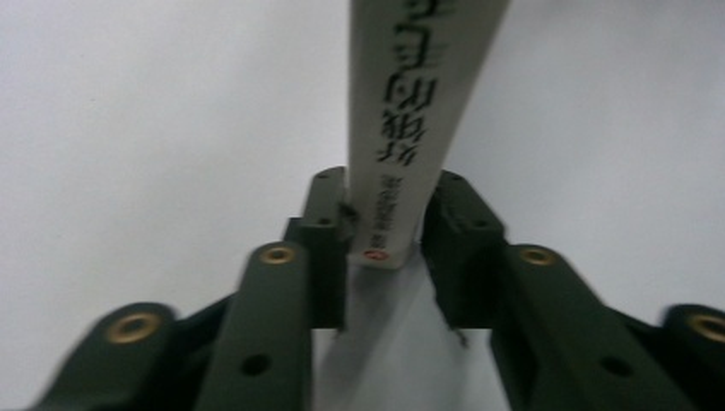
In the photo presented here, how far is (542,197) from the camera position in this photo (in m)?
0.121

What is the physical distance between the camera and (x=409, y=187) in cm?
7.5

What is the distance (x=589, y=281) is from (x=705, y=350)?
0.056 meters

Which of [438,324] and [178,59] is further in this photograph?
[178,59]

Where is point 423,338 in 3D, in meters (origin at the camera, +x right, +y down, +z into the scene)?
(0.016, 0.036, 0.100)

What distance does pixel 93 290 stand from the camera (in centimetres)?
10.4

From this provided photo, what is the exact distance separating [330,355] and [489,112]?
101mm

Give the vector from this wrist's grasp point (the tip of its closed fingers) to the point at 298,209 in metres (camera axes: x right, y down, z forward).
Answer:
(-0.030, -0.001, 0.006)

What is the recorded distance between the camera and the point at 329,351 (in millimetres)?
98

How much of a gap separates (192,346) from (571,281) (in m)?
0.066

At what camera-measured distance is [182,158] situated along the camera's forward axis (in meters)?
0.126

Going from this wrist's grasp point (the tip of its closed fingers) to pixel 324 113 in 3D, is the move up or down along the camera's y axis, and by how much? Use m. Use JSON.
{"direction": "up", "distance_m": 0.036}

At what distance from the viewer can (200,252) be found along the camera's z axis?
110mm

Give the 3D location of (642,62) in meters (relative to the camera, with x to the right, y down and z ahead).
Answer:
(0.116, -0.059, 0.152)

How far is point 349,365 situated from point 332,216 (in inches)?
1.70

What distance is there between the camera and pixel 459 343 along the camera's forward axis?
0.100 meters

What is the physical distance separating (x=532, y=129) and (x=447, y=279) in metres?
0.082

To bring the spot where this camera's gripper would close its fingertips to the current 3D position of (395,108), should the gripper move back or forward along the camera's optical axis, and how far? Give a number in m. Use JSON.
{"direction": "back", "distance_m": 0.052}

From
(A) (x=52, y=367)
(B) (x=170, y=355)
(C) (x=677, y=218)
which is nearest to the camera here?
(B) (x=170, y=355)

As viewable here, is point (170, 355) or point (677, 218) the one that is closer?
point (170, 355)

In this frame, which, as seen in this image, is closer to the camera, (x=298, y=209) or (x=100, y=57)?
(x=298, y=209)

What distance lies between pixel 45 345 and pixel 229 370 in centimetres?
8.4

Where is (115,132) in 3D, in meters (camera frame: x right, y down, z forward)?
(-0.088, -0.026, 0.130)

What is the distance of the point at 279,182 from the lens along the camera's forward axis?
122 mm

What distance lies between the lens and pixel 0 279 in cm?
10.5

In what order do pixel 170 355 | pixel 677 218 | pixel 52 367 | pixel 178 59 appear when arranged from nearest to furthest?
pixel 170 355 → pixel 52 367 → pixel 677 218 → pixel 178 59

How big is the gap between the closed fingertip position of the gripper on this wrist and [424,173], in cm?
4.1
